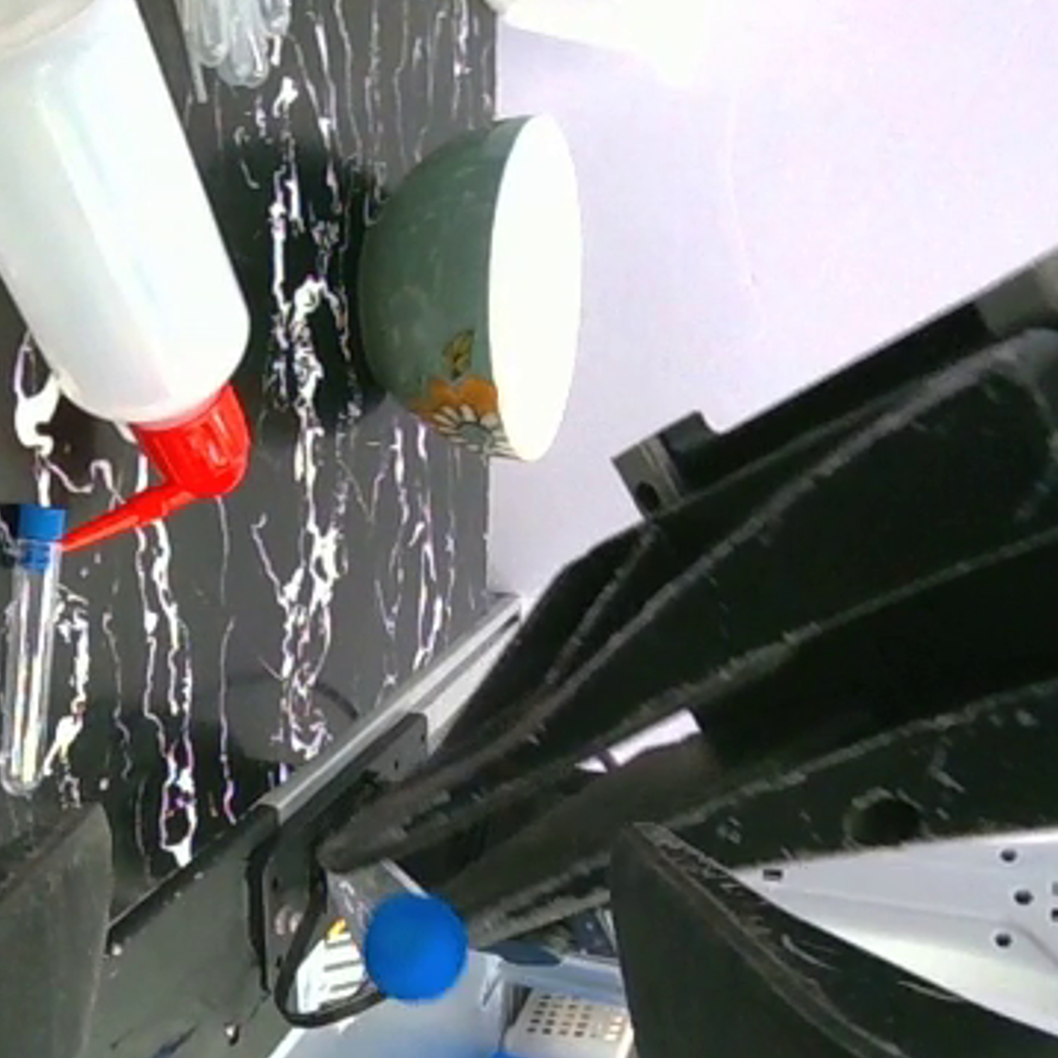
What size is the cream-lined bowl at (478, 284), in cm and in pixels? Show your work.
True size: about 13.3 cm
Edges: (470, 134), (470, 446)
Size in pixels = 446 - 134 = 312 px
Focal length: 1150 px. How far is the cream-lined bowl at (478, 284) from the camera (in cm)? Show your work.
Distance from the camera = focal length * true size / size in pixels = 1150 * 13.3 / 312 = 49.0 cm
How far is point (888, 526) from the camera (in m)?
0.141
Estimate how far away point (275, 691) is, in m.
0.506
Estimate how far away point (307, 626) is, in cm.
52.6
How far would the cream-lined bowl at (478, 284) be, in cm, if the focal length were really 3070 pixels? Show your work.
Distance from the camera = focal length * true size / size in pixels = 3070 * 13.3 / 312 = 130.9 cm
